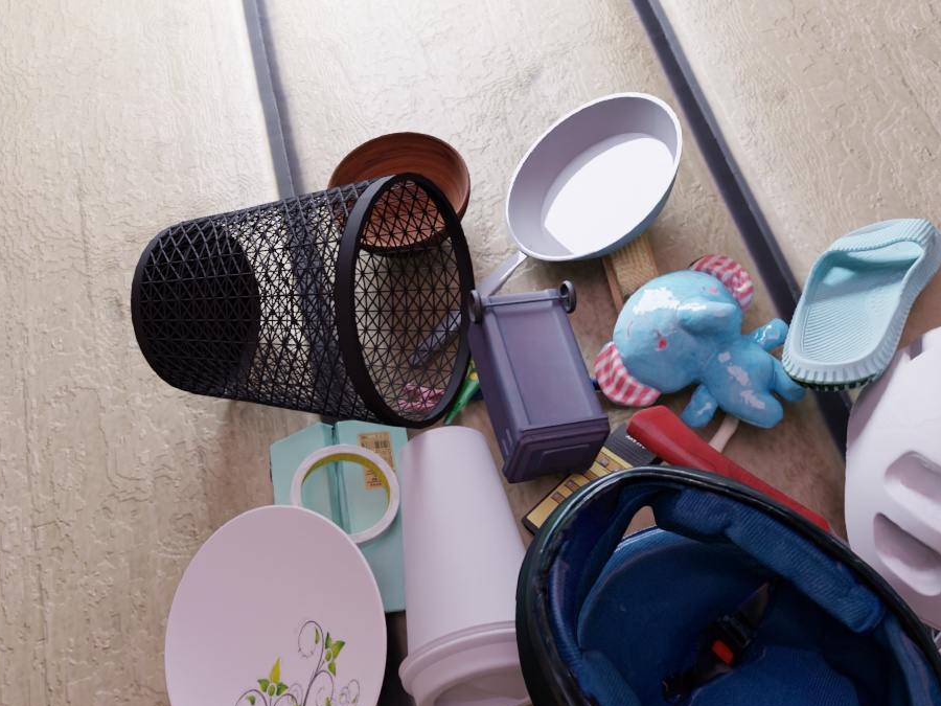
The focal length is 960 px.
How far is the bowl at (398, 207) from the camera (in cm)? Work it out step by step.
Edge pixels: (327, 186), (470, 186)
True size parallel to the image plane ~ 14.8 cm
Apparent size = 470 - 327 = 143 px
Depth = focal length * true size / apparent size = 960 * 14.8 / 143 = 99.4 cm
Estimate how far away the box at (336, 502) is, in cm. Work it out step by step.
Edge pixels: (385, 425), (385, 611)
True size parallel to the image plane ~ 16.7 cm
Apparent size = 611 - 425 = 186 px
Depth = focal length * true size / apparent size = 960 * 16.7 / 186 = 86.2 cm
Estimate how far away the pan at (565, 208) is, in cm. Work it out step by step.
Edge pixels: (475, 292), (668, 106)
True size parallel to the image plane ~ 26.8 cm
Apparent size = sqrt((668 - 475)**2 + (292 - 106)**2) = 268 px
Depth = focal length * true size / apparent size = 960 * 26.8 / 268 = 96.0 cm
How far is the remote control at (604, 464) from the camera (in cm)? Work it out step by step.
Edge pixels: (521, 521), (647, 450)
True size parallel to the image plane ~ 12.9 cm
Apparent size = sqrt((647 - 521)**2 + (521 - 450)**2) = 145 px
Depth = focal length * true size / apparent size = 960 * 12.9 / 145 = 85.4 cm
